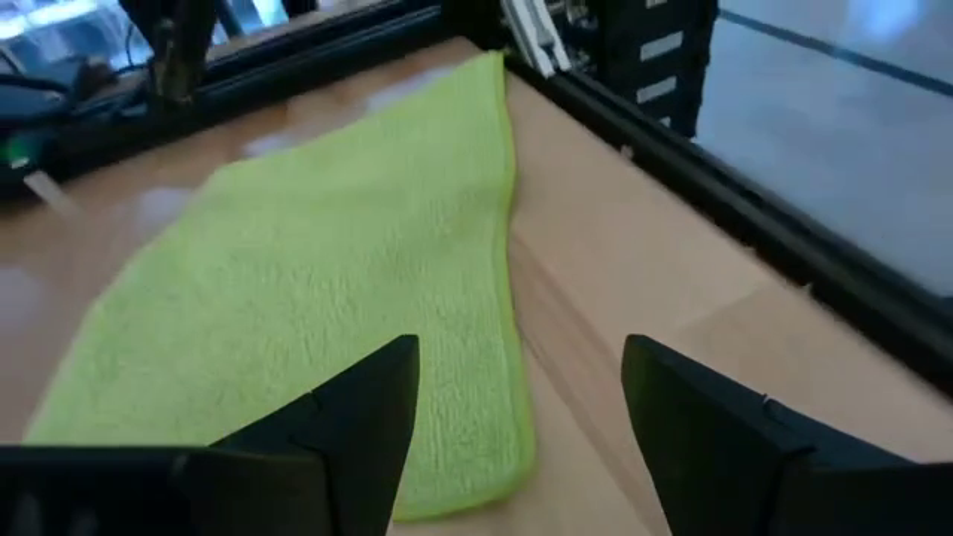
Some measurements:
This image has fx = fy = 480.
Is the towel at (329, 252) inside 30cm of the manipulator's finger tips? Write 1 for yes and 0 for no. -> 1
